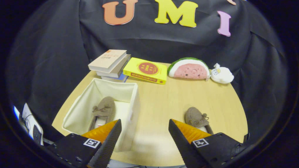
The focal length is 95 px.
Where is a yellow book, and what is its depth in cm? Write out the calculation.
Position in the image: (147, 70)
Opposite edges: (126, 65), (166, 75)
Size in pixels = √((166 − 126)² + (75 − 65)²) = 41 px
Actual size ≈ 26.6 cm
Distance from the camera = focal length × actual size ÷ size in pixels = 95 × 26.6 ÷ 41 = 61.6 cm
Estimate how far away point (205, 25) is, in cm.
58.8
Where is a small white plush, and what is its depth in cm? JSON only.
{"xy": [222, 74], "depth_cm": 53.3}
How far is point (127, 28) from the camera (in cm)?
72.3
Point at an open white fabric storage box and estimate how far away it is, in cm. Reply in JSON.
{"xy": [131, 101], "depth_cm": 27.1}
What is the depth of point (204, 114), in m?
0.321
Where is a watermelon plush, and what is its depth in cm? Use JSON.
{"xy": [189, 68], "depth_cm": 56.3}
